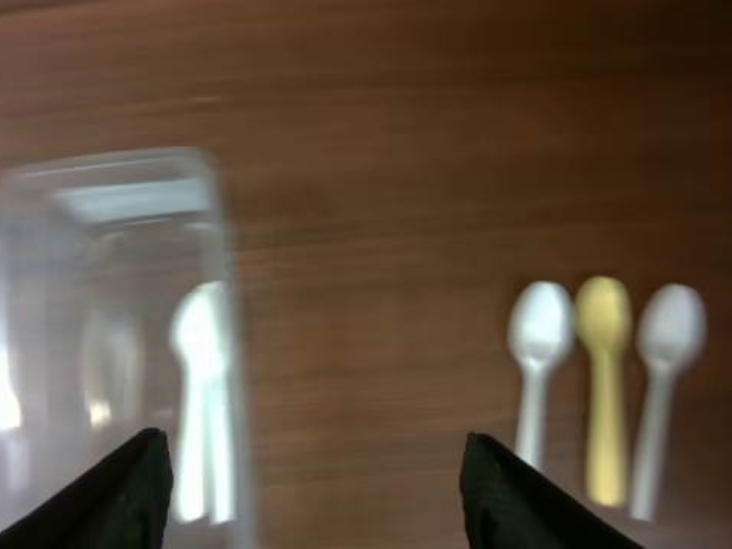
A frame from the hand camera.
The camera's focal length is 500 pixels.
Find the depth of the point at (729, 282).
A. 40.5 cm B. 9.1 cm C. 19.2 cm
A. 40.5 cm

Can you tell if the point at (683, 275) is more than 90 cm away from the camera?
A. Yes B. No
B. No

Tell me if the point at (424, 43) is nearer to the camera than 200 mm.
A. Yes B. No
B. No

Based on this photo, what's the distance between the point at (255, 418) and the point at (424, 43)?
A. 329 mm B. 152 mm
A. 329 mm

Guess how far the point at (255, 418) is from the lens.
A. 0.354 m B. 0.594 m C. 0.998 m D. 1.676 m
A. 0.354 m

